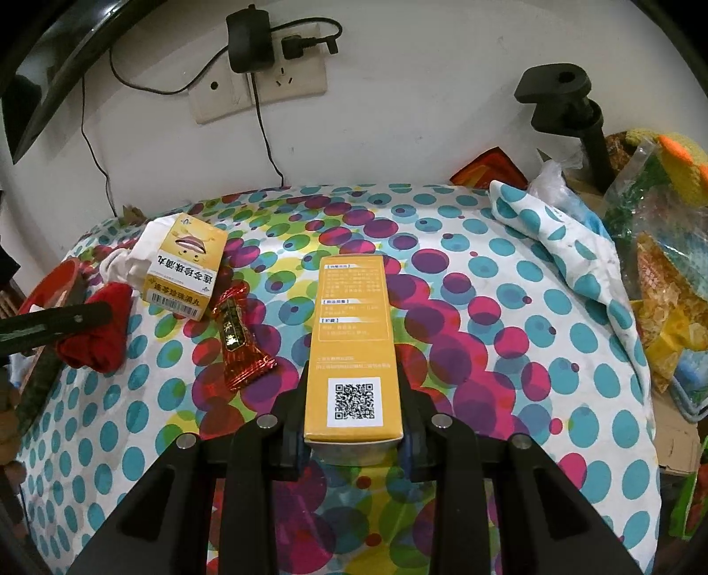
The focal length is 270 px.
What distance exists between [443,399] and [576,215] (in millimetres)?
191

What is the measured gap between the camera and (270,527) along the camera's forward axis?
41mm

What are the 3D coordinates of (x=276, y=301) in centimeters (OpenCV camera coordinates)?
(-5.0, -0.2, 16.6)

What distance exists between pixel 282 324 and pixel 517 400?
0.132 metres

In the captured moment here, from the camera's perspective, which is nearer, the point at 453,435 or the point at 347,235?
the point at 453,435

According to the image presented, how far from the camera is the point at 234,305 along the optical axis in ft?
0.507

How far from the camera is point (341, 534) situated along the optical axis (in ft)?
0.263

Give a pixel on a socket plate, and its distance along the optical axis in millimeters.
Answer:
[261,89], 169 millimeters

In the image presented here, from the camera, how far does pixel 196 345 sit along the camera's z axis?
14.7cm

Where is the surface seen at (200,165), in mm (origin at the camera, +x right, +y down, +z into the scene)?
(-180, -161, 247)

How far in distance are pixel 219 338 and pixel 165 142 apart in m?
0.278

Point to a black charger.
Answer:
(249,37)

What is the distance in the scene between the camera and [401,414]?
0.080m

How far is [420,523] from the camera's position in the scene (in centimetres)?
8.1

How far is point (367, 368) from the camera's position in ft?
0.280

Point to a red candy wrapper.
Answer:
(241,343)

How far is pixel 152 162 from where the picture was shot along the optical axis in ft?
0.831

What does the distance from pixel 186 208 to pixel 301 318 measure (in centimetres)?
27.4

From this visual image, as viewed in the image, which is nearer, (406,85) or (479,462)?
(479,462)

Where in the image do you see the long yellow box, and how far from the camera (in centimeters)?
(354, 345), 9.2 centimeters

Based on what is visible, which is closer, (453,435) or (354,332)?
(453,435)
